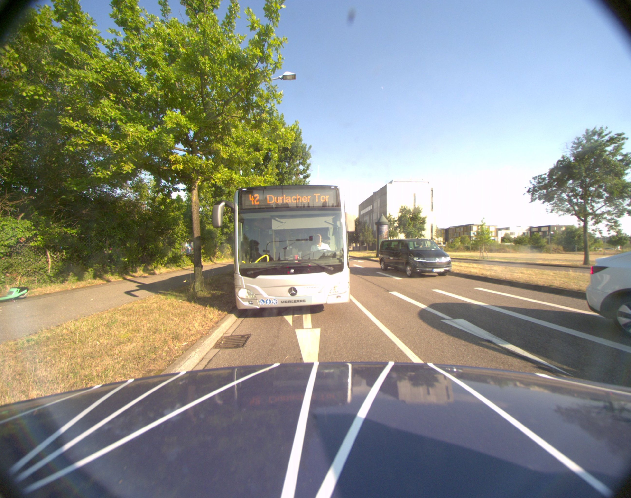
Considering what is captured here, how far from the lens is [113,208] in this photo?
971cm

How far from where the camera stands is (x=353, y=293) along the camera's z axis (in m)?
7.90

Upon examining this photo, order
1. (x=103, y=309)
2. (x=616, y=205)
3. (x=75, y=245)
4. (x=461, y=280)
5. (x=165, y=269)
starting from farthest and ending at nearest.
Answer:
(x=616, y=205) → (x=165, y=269) → (x=461, y=280) → (x=75, y=245) → (x=103, y=309)

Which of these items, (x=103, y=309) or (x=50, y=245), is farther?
(x=50, y=245)

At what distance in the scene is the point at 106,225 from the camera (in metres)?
9.46

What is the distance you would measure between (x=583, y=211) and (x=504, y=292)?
18982 millimetres

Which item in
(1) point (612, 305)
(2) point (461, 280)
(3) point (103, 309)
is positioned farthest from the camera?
(2) point (461, 280)

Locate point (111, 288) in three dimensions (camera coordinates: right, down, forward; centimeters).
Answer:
(-760, 138, 822)

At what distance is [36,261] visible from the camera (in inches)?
272

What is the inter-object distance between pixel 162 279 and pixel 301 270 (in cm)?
929

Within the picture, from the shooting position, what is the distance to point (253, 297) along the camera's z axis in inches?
178

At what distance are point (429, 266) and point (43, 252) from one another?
46.7 feet

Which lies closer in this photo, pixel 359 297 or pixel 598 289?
pixel 598 289

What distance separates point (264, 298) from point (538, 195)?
25006 millimetres

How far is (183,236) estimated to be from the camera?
46.5ft

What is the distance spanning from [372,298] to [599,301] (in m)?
4.55

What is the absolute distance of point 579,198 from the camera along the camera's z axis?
1897cm

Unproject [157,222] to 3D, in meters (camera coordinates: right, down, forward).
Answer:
(-8.23, -1.51, 11.47)

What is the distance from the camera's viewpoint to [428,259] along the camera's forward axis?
10174mm

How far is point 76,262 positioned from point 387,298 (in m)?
11.1

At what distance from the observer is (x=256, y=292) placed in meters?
4.53

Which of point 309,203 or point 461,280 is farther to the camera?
point 461,280

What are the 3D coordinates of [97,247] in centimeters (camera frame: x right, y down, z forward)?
(-881, -15, 892)
